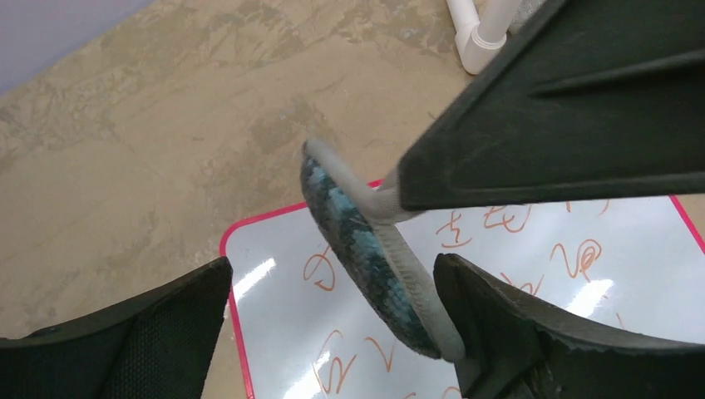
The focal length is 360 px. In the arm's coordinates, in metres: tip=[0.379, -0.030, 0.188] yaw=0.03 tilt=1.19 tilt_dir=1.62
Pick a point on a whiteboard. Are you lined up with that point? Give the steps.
Whiteboard: pixel (605, 257)
Spot straight below the gripper: (338, 261)
Error right in the image ≈ 0.222 m
Error up in the image ≈ 0.033 m
Image right, in the arm's axes = (cos(yaw), sin(yaw)) = (cos(0.03), sin(0.03)) = (1.000, 0.030)
Image up, in the arm's axes = (-sin(yaw), cos(yaw)) = (-0.030, 1.000)
Move = error right × image right + error up × image up = 0.222 × (1.000, 0.030) + 0.033 × (-0.030, 1.000) = (0.221, 0.040) m
New position = tip + move = (0.379, -0.030) + (0.221, 0.040) = (0.600, 0.010) m
Length of the move = √(0.221² + 0.040²) = 0.225 m
Lined up (within 0.02 m)? 0.225 ≥ 0.02, so no
